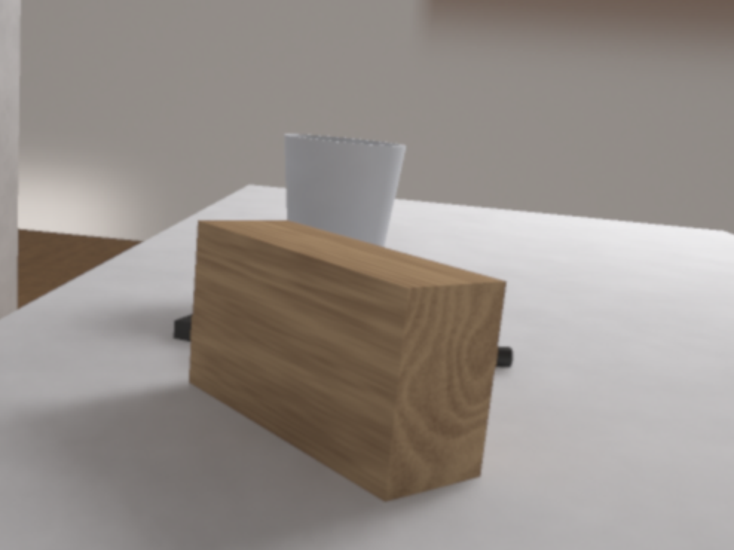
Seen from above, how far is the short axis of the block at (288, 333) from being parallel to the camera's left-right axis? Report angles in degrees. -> 40
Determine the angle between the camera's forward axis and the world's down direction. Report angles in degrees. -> 79
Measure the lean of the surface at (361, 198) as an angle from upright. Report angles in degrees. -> 6
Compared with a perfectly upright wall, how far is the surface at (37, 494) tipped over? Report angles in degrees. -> 90
